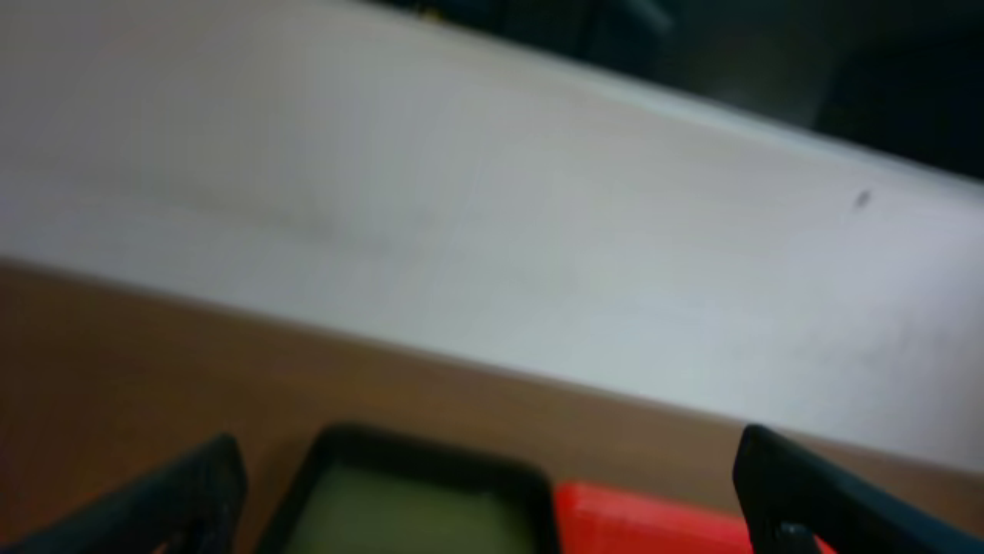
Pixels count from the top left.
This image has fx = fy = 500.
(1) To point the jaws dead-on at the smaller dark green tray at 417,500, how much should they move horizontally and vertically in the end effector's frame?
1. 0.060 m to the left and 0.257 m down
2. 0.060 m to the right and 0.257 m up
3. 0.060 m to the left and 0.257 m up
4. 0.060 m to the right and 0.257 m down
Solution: 1
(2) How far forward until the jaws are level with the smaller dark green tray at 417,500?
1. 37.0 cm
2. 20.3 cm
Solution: 2
